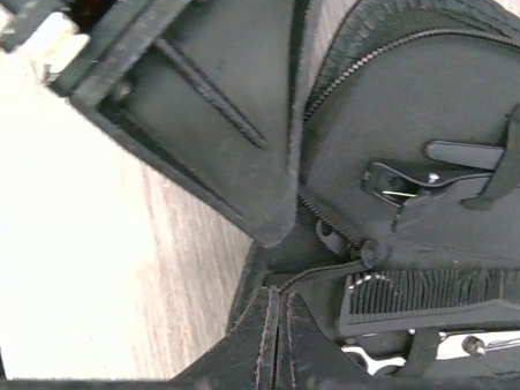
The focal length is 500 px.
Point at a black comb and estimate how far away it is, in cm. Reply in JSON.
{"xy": [396, 300], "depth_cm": 23.2}
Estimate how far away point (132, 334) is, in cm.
22.8
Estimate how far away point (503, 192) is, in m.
0.212
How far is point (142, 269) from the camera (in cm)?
22.8
